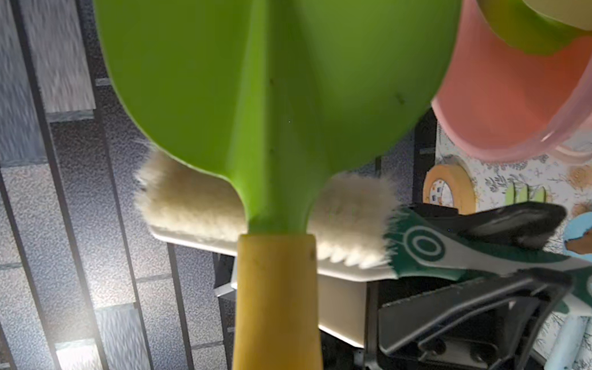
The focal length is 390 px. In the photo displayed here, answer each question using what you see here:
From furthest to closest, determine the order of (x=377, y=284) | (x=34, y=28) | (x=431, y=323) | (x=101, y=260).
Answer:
(x=101, y=260) > (x=34, y=28) > (x=377, y=284) > (x=431, y=323)

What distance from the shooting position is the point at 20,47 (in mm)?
610

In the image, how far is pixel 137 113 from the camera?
86mm

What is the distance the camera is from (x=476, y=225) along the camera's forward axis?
0.489 feet

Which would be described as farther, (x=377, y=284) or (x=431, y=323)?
(x=377, y=284)

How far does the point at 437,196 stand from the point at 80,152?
649 millimetres

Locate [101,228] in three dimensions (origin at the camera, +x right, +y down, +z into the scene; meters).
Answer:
(-0.364, 0.078, 0.695)

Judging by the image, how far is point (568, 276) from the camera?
0.465ft

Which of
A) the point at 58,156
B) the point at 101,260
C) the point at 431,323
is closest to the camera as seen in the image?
the point at 431,323

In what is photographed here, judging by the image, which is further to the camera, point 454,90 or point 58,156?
point 58,156

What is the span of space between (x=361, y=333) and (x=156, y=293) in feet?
2.13

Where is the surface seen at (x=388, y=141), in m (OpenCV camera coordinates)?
(0.020, -0.008, 0.088)

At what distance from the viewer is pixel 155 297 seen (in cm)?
75.0

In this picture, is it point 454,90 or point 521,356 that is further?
point 454,90

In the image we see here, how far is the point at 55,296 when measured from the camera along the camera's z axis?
70.4 cm

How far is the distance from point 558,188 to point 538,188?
1.16 inches

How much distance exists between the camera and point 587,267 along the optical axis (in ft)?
0.51

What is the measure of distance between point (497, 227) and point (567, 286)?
0.03 meters

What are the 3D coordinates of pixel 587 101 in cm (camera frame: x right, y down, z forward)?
(17.6, -4.6, 25.1)

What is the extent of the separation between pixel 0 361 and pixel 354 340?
84.5cm

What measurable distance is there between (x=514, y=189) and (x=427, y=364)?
0.46 meters

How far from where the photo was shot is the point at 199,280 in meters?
0.76

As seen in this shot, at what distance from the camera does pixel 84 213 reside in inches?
26.85
